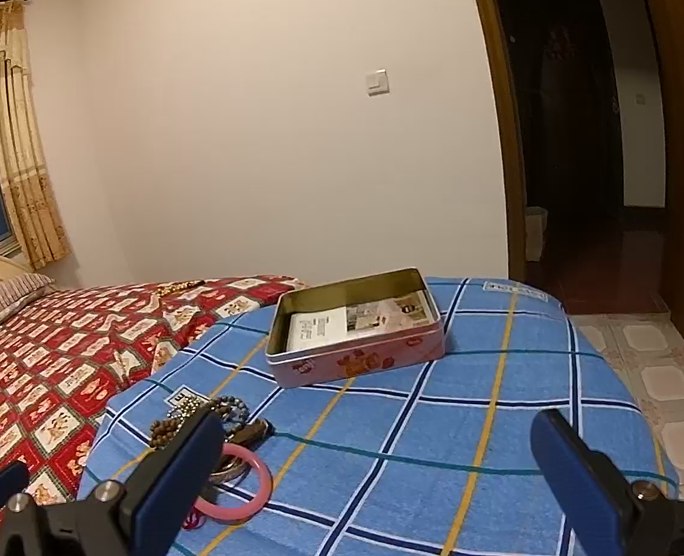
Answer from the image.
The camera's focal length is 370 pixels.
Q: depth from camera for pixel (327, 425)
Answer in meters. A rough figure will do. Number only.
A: 0.3
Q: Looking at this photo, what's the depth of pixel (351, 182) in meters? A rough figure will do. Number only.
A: 1.5
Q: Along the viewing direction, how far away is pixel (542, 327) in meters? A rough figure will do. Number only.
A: 0.4
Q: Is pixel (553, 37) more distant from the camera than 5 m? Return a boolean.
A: false
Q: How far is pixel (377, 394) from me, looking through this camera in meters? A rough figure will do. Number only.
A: 0.4
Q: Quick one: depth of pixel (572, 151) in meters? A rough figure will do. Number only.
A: 2.3
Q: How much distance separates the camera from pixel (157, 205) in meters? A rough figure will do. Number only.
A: 1.9
